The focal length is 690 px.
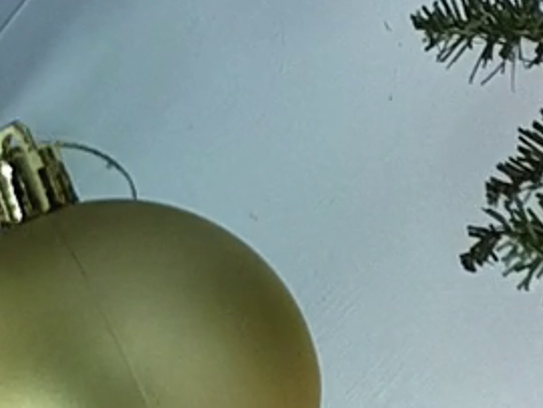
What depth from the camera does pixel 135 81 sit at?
543 millimetres

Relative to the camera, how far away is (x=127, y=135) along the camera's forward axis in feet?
1.75

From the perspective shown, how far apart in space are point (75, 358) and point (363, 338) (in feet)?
1.24

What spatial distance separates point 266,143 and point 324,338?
0.14 meters

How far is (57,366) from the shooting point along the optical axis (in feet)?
0.23

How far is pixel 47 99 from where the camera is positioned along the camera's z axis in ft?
1.89

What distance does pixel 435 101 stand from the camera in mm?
447

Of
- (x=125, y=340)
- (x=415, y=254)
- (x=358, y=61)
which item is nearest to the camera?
(x=125, y=340)

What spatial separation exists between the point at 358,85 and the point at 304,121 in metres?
0.04

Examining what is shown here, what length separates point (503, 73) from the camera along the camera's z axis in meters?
0.43

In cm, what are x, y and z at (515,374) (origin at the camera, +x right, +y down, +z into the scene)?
(14.8, 10.3, 39.3)

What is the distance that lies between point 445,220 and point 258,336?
0.37 metres

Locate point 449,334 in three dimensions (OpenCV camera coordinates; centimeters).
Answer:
(11.0, 8.1, 41.4)

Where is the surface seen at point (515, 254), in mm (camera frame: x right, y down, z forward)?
(86, 19, 234)

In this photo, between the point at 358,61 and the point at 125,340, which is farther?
the point at 358,61

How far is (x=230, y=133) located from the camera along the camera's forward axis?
50.0cm

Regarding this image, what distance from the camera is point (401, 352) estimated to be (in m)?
0.42

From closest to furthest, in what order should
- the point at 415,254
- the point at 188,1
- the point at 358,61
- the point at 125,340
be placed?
the point at 125,340 → the point at 415,254 → the point at 358,61 → the point at 188,1

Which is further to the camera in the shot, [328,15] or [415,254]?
[328,15]

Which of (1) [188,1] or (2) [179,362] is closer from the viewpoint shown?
(2) [179,362]

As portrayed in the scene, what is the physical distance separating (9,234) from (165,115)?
0.45 meters

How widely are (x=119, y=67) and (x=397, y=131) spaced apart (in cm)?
24.1

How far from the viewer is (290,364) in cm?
8.2
